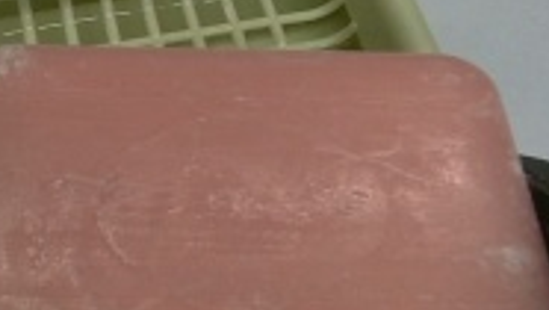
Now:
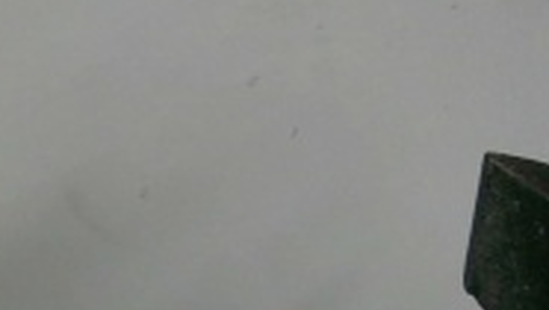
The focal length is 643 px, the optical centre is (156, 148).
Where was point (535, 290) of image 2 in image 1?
on the gripper
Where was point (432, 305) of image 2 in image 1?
out of view
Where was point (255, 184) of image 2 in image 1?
out of view
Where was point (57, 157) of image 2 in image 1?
out of view
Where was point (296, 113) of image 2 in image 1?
out of view
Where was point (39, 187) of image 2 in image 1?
out of view
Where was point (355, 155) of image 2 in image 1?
out of view
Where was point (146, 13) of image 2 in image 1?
out of view
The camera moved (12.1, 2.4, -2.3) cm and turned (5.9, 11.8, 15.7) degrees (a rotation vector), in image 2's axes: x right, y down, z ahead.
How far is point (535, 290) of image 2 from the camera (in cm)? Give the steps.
Match in image 1: it moves with the camera, so can't triangulate
Estimated depth ≈ 7.9 cm
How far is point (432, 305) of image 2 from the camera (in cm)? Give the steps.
Match in image 1: out of view, so can't triangulate
Estimated depth ≈ 17.0 cm
